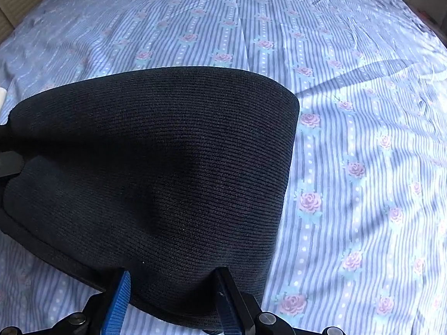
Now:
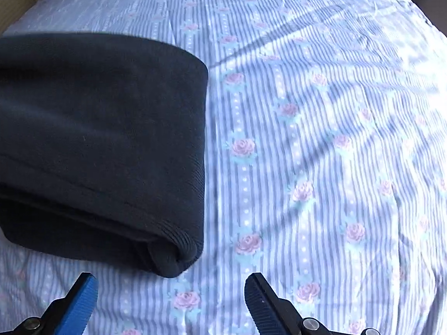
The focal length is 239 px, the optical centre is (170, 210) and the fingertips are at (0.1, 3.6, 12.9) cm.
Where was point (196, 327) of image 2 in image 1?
out of view
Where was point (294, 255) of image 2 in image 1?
[331, 321]
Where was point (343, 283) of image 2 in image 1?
out of view
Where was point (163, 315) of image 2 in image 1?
out of view
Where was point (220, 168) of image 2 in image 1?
[284, 220]
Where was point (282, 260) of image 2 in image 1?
[319, 324]
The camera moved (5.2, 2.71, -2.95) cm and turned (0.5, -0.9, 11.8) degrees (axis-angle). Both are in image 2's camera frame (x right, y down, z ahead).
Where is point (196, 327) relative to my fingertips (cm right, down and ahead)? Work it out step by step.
Match in image 1: out of view, so can't triangulate
Depth by eye ≈ 18.3 cm
Right of the camera ≈ 2.2 cm
Down from the camera ≈ 9.9 cm
From the fingertips = (right, down, depth) − fingertips = (2.2, 9.9, 18.3) − (0.1, 3.6, 12.9) = (2.1, 6.3, 5.4) cm
Between the fingers? no
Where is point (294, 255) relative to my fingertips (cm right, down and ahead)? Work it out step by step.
Match in image 1: (331, 321)
Lens distortion: too large to triangulate
Depth by eye ≈ 17.7 cm
Right of the camera ≈ 10.4 cm
Down from the camera ≈ 3.8 cm
From the fingertips = (right, down, depth) − fingertips = (10.4, 3.8, 17.7) − (0.1, 3.6, 12.9) = (10.3, 0.2, 4.8) cm
Between the fingers? no
